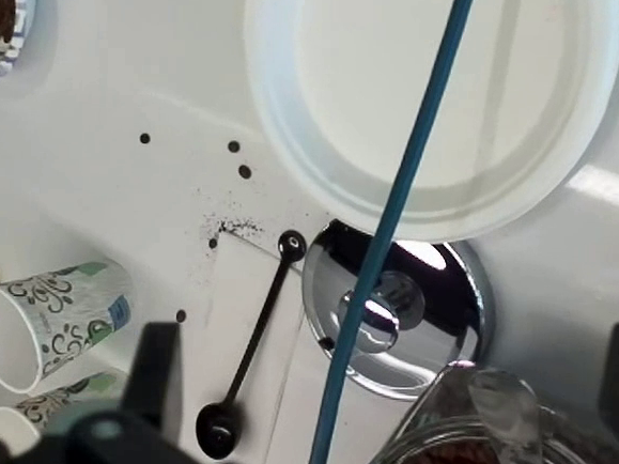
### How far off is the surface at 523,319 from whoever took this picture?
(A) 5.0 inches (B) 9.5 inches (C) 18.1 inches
(C) 18.1 inches

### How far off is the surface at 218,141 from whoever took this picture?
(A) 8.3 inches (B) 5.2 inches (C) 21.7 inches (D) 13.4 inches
(C) 21.7 inches

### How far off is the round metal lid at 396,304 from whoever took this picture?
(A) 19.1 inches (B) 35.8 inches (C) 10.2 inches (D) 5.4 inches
(A) 19.1 inches

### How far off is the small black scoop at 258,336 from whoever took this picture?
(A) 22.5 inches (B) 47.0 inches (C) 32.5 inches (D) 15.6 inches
(A) 22.5 inches

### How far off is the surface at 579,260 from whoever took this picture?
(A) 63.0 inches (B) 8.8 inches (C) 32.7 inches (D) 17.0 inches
(D) 17.0 inches

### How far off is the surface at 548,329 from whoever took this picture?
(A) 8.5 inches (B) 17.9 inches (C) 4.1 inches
(B) 17.9 inches

